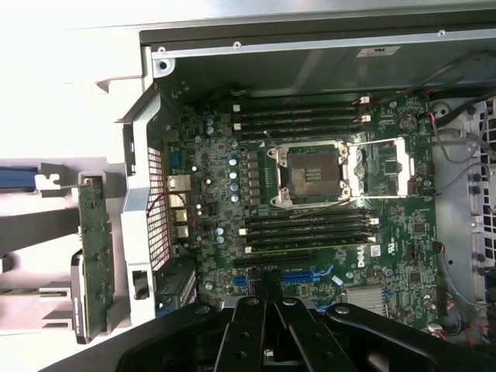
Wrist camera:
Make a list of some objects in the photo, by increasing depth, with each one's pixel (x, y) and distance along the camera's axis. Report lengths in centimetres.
- blue plastic part: [161, 311], 23.4 cm
- black cable: [458, 61], 25.8 cm
- green circuit board card: [92, 270], 30.1 cm
- black cable: [479, 139], 33.4 cm
- black cable: [477, 140], 33.5 cm
- blue plastic part: [174, 156], 34.0 cm
- green computer motherboard: [333, 193], 35.0 cm
- blue plastic part: [298, 277], 35.2 cm
- silver heatsink: [371, 298], 35.3 cm
- black cable: [456, 293], 35.6 cm
- black cable: [460, 323], 36.0 cm
- black cable: [443, 121], 36.5 cm

